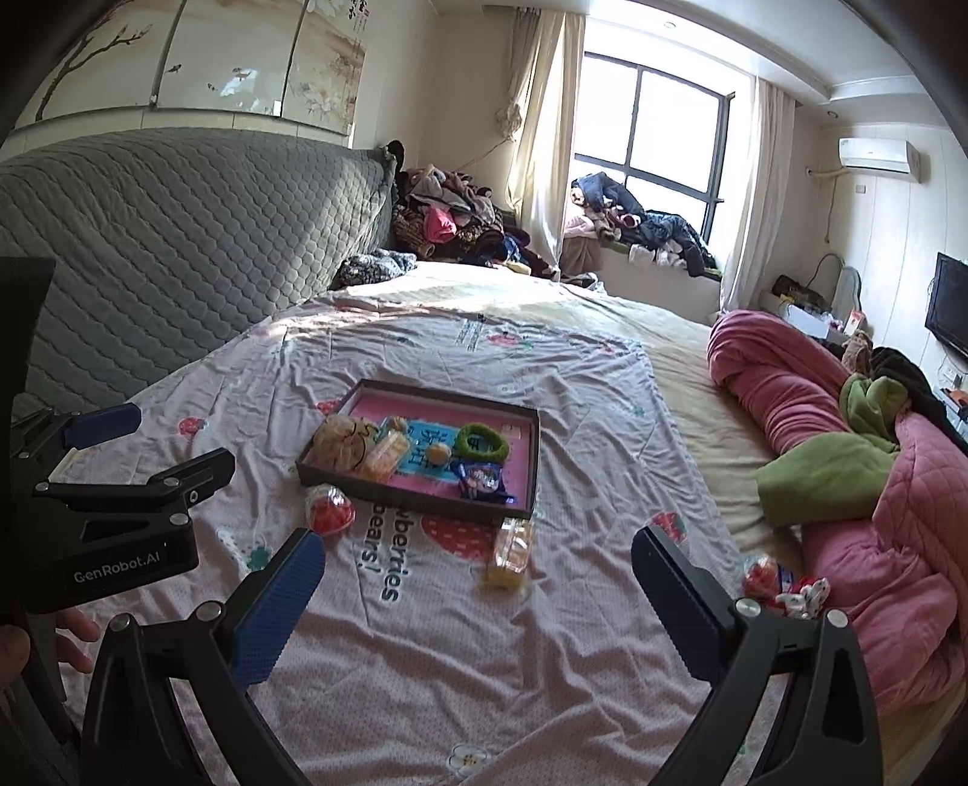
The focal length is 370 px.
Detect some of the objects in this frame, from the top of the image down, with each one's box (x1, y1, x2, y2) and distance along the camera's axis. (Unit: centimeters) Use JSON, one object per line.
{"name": "clothes pile", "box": [392, 163, 560, 281], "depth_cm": 171.9}
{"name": "clothes pile", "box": [559, 172, 720, 277], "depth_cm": 247.9}
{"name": "green hair tie", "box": [455, 423, 510, 464], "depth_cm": 51.6}
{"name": "yellow wrapped snack", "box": [358, 430, 412, 483], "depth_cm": 45.5}
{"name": "red wrapped candy", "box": [306, 484, 356, 537], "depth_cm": 36.8}
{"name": "yellow wrapped snack", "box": [485, 518, 534, 589], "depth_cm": 35.8}
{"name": "red wrapped candy", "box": [742, 554, 794, 603], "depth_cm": 32.7}

